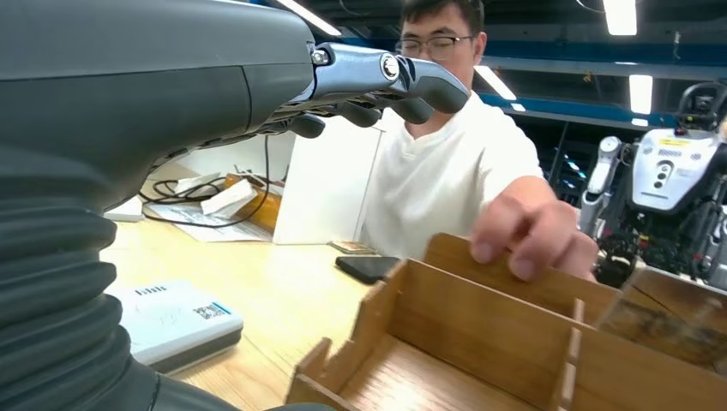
1. What's the camera depth reading for the spot at (669,371)?
6.7 in.
2. Need depth of the spot at (639,352) from the camera.
6.9 in.
3. The spot at (705,390) is how far from the camera?
6.4 in.
4. If I drew a straight line from the spot at (639,352) to the spot at (705,390), how long would it be?
1.0 in.
